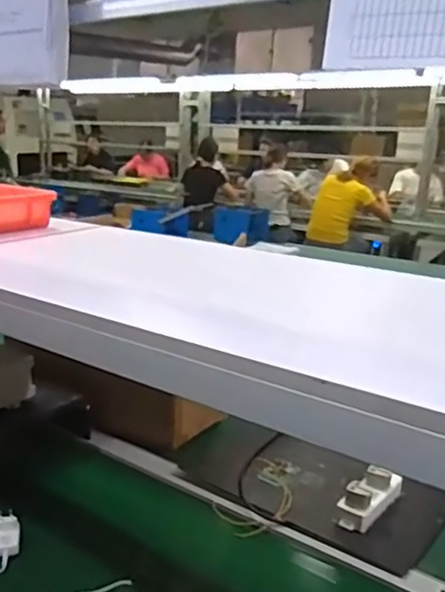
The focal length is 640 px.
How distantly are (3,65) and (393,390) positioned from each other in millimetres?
678

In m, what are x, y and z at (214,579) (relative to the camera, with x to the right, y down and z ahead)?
(-0.017, 0.582, 1.284)

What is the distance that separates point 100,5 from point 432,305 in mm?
582

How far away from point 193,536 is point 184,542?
0.02m

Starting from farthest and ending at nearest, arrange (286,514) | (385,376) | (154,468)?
1. (154,468)
2. (286,514)
3. (385,376)

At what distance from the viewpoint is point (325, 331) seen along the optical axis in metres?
0.87

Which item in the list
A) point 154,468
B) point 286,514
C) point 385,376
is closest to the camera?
point 385,376

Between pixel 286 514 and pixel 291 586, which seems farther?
pixel 291 586

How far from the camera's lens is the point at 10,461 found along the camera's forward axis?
1193mm

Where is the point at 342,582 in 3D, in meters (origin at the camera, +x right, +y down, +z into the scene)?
(0.234, 0.566, 1.260)

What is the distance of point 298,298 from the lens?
877 mm

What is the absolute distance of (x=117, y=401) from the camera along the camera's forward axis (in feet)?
4.46

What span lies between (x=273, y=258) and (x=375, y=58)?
1.108ft

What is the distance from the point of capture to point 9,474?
3.908 feet

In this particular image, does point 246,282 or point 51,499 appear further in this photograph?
point 51,499

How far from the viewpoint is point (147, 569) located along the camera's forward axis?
1.28 m

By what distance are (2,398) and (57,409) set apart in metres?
0.12

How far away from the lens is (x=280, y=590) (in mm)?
1274

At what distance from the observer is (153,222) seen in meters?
2.96

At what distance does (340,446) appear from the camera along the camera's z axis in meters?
1.27

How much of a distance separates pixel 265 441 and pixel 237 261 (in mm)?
545

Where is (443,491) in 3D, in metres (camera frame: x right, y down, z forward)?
(0.401, 0.360, 1.195)
